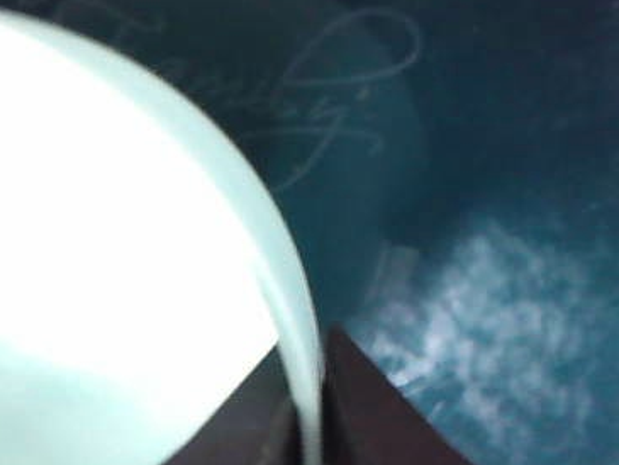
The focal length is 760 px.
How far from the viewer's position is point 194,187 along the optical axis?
105 mm

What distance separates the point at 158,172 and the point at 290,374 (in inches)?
2.03

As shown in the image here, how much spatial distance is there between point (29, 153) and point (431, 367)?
0.087m

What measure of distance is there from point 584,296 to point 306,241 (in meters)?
0.053

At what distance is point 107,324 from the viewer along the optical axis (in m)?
0.154

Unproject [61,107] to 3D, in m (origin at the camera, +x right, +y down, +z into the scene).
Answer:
(-0.044, -0.022, 0.134)

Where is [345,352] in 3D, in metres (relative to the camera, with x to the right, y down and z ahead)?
(0.005, 0.017, 0.112)

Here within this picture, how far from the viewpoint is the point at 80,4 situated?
0.144 m

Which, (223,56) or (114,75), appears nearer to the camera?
(114,75)

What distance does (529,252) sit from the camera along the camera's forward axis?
0.462 ft

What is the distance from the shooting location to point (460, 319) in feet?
0.488

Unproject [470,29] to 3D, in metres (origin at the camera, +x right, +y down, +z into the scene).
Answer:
(0.028, -0.035, 0.129)

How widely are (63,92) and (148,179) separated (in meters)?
0.021

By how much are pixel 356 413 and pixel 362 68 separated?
0.216 ft

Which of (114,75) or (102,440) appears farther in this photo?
(102,440)

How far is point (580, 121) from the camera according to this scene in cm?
13.0

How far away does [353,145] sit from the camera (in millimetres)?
141

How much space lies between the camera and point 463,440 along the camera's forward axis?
0.518 feet

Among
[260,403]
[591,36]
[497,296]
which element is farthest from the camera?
[497,296]

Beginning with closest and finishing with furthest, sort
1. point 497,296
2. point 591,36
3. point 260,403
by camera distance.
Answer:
1. point 260,403
2. point 591,36
3. point 497,296

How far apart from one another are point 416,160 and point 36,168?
0.070 metres

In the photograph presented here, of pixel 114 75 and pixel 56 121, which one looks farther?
pixel 56 121

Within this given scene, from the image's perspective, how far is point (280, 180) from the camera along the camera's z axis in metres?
0.147
